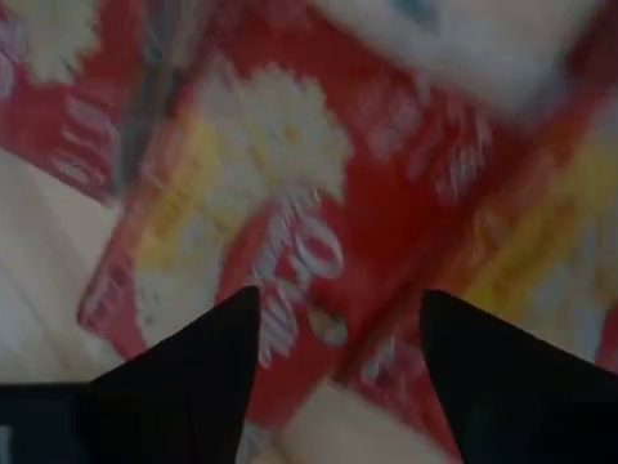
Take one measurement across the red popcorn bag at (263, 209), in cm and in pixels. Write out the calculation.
Actual size ≈ 10.1 cm
Opposite edges: (153, 141), (399, 293)
Apparent size = sqrt((399 - 153)^2 + (293 - 141)^2) = 289 px
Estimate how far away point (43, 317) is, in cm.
20.3
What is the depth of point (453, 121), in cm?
11.5
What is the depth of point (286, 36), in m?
0.13
